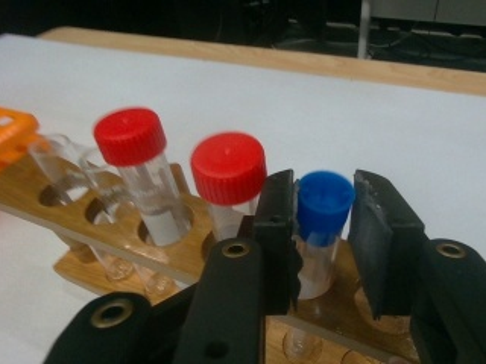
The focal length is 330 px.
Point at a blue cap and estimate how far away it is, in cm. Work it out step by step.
Position in the image: (325, 191)
Endpoints: (325, 172), (325, 244)
Apparent size = 244 − 172 = 72 px
Actual size ≈ 1.9 cm
Depth = focal length × actual size / apparent size = 330 × 1.9 / 72 = 8.7 cm
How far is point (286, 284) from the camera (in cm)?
7.7
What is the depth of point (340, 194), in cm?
8.4
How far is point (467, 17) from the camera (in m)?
1.421
